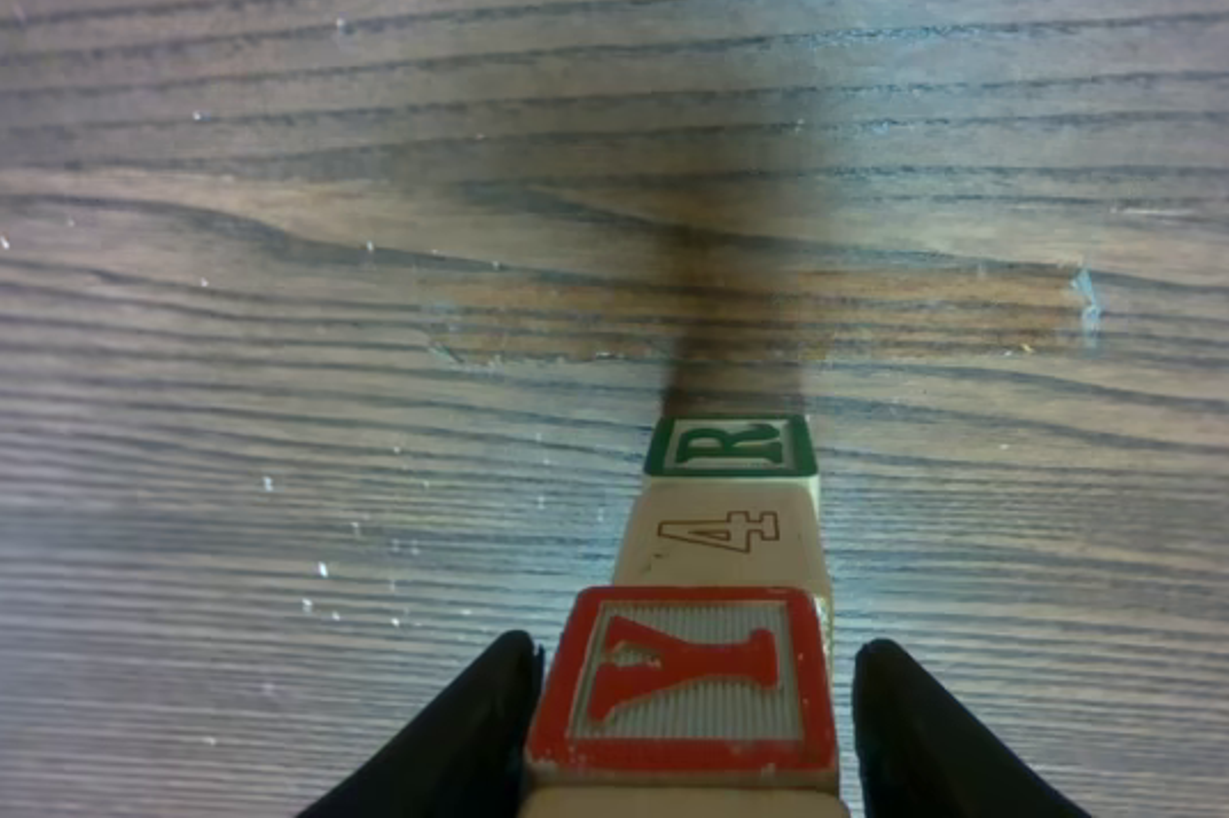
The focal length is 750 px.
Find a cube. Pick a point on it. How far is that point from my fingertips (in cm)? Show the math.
Where the fingertips would meet: pixel (716, 675), depth: about 9.5 cm
Cube: pixel (686, 699), depth: about 7.5 cm
Ahead = object depth - fingertip depth = 7.5 - 9.5 = -2.0 cm
Right of the fingertips: about -0.3 cm
Down from the fingertips: about -0.5 cm
Distance = sqrt(ahead^2 + right^2 + down^2) = sqrt((-2.0)^2 + (-0.3)^2 + (-0.5)^2) = 2.1 cm
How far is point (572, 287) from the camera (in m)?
0.14
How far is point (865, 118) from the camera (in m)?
0.13
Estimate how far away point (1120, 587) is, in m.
0.16
